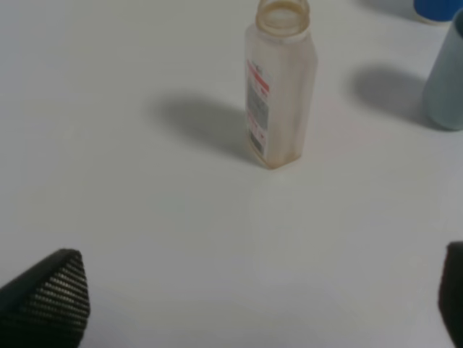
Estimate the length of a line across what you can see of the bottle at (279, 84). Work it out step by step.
Actual span ≈ 5.0 cm
Edges: (246, 84), (313, 84)
Apparent span = 313 - 246 = 67 px
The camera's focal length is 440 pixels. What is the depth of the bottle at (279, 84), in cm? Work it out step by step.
Distance = focal length · actual span / apparent span = 440 · 5.0 / 67 = 32.8 cm
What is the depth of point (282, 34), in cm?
28.5
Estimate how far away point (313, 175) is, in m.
0.384
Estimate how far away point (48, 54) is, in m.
0.501
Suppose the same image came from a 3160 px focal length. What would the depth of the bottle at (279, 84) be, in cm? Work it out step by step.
Distance = focal length · actual span / apparent span = 3160 · 5.0 / 67 = 235.8 cm
